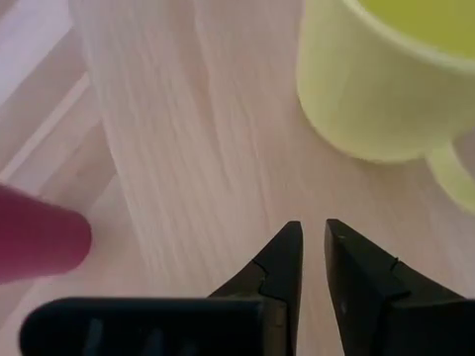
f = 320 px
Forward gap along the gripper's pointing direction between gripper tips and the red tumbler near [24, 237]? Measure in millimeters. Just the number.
85
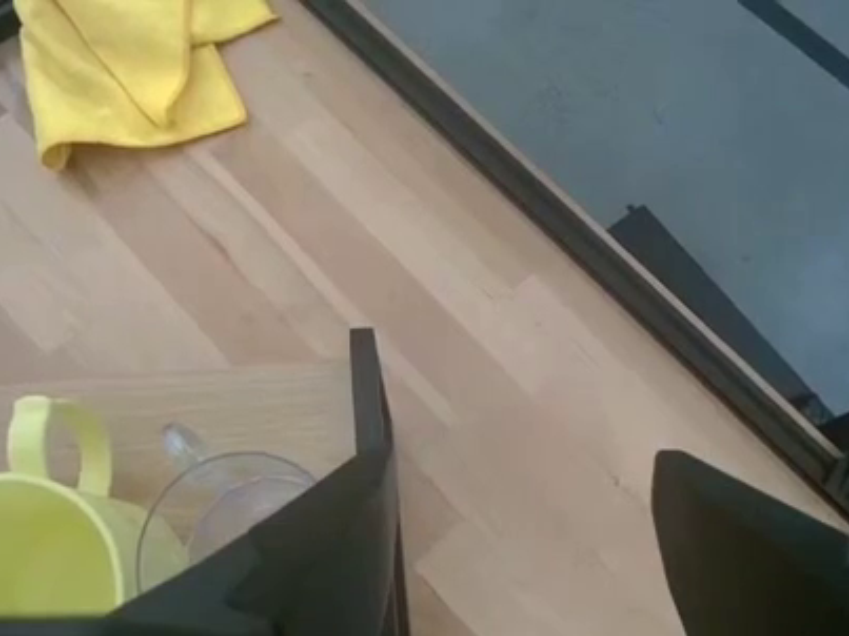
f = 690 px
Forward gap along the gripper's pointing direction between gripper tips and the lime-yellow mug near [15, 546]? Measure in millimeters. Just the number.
118
